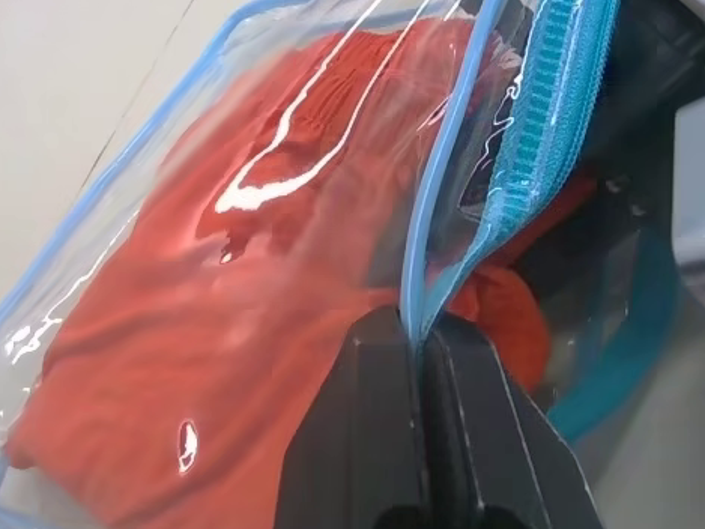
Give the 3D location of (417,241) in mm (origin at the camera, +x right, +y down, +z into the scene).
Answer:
(10, -4, 93)

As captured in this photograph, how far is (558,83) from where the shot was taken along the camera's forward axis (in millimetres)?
98

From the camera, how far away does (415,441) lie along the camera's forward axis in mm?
62

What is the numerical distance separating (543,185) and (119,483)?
0.12m

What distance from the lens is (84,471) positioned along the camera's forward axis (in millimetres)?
151

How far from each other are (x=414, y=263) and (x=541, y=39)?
0.154 ft

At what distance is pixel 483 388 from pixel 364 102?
98mm

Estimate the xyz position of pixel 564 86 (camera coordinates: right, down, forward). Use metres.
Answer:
(0.035, -0.030, 0.098)

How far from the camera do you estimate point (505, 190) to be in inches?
3.80

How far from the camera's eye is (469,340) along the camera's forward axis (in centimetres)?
7.7

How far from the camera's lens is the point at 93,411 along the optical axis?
15.7 centimetres

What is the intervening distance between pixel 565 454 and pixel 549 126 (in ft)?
0.18

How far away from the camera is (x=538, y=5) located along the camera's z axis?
104mm

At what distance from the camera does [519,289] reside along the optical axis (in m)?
0.13

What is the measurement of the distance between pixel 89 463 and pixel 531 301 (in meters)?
0.12

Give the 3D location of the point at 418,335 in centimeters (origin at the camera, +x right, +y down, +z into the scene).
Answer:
(0.9, 1.0, 8.1)

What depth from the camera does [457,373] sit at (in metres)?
0.07

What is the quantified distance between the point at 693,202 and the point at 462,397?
6.0 cm
